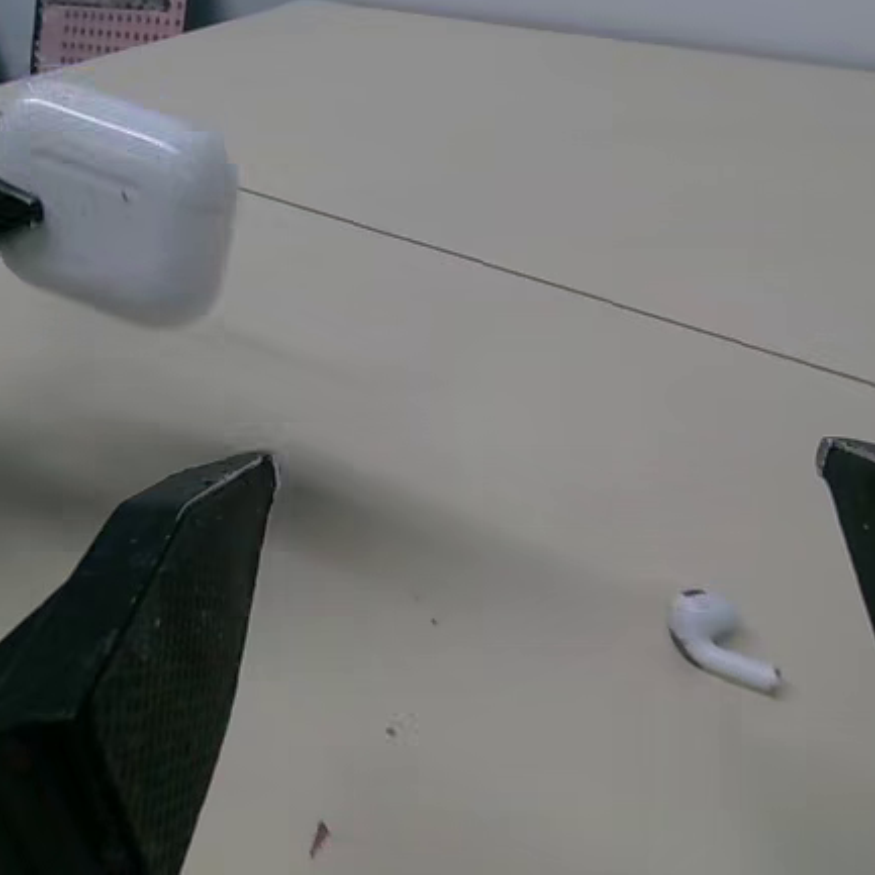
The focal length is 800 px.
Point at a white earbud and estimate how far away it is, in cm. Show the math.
Location: (700, 621)
Edges: (676, 598), (770, 692)
Span in the image = sqrt((770 - 676)^2 + (692 - 598)^2) = 133 px
Real span: about 3.0 cm
Distance = focal length * real span / span in the image = 800 * 3.0 / 133 = 18.0 cm
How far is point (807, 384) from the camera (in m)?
0.276
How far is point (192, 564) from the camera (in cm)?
7.4
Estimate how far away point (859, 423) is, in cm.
25.8
